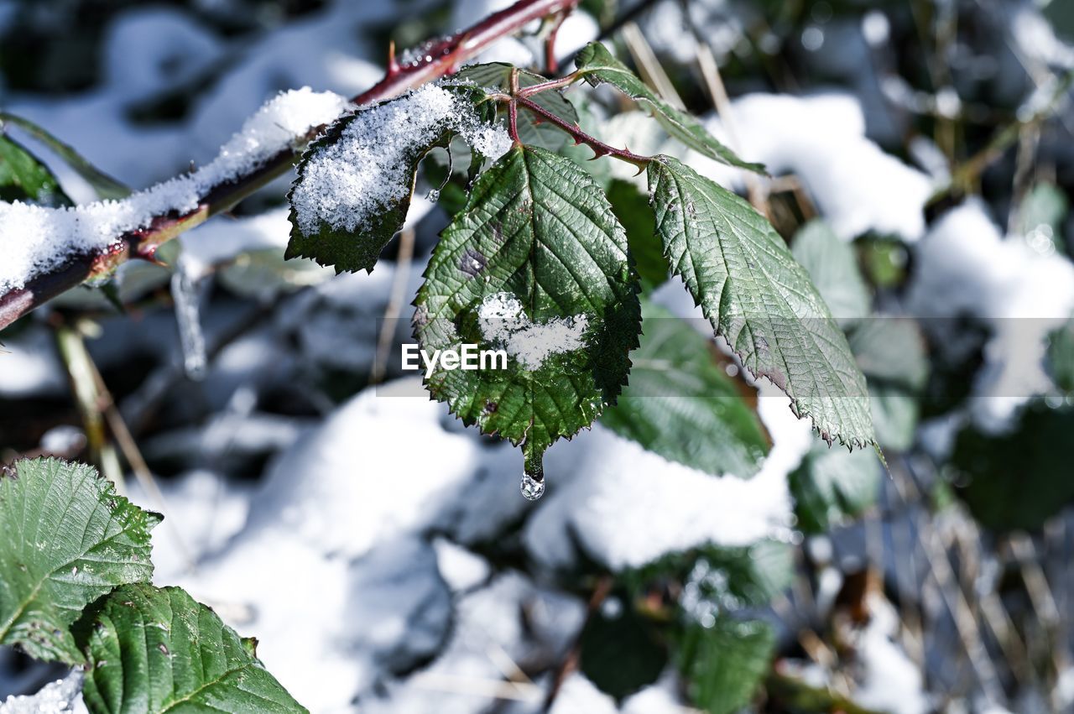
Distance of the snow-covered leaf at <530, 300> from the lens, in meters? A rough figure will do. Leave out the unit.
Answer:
0.23
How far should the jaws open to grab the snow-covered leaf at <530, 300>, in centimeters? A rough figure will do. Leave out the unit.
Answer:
4
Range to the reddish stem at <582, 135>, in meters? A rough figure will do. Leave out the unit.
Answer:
0.24
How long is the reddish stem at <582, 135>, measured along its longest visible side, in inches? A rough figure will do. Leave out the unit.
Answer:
1
